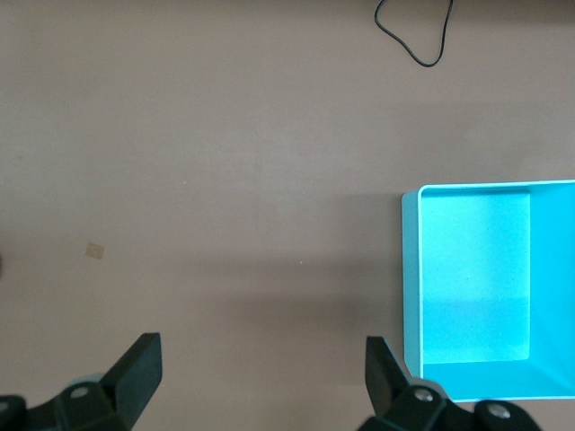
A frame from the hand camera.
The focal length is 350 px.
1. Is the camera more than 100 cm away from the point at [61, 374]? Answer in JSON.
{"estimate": false}
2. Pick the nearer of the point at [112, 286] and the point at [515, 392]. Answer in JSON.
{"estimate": "point at [515, 392]"}
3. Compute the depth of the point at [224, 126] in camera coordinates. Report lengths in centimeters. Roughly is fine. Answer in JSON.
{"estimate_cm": 58}
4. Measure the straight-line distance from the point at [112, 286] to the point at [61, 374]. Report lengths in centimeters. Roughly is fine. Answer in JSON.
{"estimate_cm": 18}
